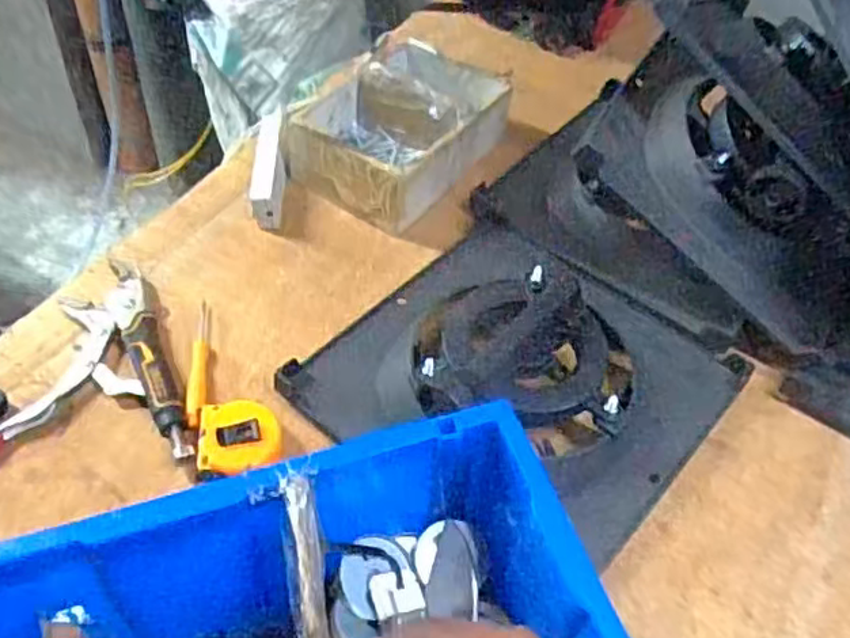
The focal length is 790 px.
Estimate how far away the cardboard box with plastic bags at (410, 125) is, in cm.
86.1
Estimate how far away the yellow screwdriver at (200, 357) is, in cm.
68.9
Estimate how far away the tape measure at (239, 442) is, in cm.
63.2
